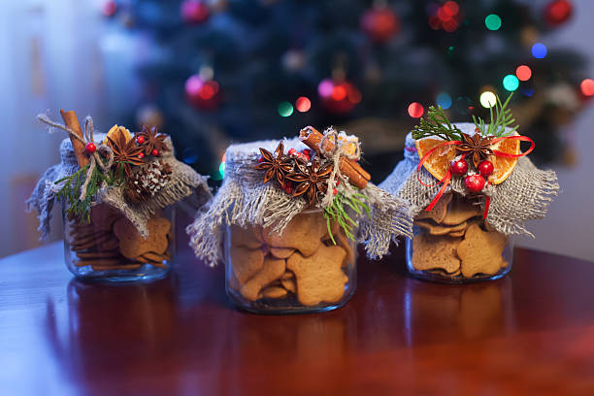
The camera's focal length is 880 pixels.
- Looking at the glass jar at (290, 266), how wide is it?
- 90 millimeters
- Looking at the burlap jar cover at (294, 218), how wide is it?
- 150 millimeters
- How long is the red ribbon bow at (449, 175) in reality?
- 86 millimeters
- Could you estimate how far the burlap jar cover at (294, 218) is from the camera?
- 599 millimeters
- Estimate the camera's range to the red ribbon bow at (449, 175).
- 640 millimeters
